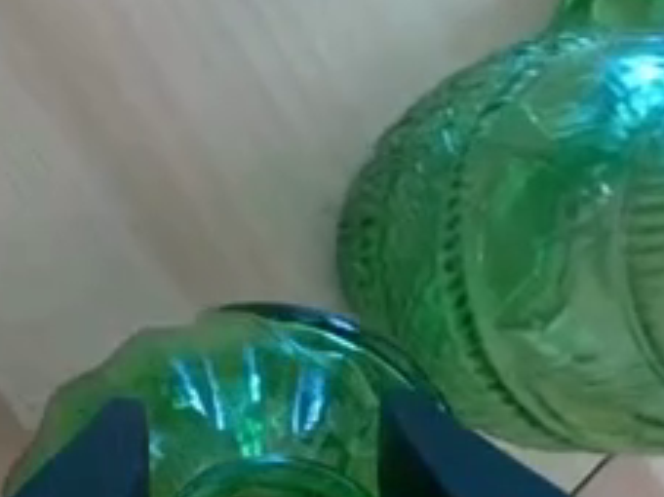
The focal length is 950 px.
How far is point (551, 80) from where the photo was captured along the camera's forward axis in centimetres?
16.6

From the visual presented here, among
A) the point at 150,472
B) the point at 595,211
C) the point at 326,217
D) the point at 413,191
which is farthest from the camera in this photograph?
the point at 326,217

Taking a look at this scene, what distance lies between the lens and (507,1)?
227 millimetres

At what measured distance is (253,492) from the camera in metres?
0.088

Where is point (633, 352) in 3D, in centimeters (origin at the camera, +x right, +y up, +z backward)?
(4.4, -1.6, -15.2)

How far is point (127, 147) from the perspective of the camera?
187 mm

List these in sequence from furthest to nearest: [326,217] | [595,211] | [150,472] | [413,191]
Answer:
[326,217] → [413,191] → [595,211] → [150,472]

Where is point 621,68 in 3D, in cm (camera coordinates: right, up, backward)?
(4.4, 2.8, -16.0)

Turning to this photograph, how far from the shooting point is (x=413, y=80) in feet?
0.709

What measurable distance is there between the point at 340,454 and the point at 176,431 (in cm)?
1.7

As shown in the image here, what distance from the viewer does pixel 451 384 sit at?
0.175 meters

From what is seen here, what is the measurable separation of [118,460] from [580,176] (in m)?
0.096

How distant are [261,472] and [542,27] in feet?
0.551

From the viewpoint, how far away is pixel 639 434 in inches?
6.32

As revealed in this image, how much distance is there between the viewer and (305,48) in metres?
0.205

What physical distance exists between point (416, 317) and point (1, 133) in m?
0.085

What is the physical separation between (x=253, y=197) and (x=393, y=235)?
32mm

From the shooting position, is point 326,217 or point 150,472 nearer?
point 150,472

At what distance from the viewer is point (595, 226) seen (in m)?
0.153

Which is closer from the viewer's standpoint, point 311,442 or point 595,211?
point 311,442

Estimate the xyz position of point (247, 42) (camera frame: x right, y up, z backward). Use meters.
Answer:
(-0.018, 0.043, -0.199)

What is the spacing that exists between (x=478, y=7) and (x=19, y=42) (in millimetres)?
104

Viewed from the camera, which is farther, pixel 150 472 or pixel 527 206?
pixel 527 206
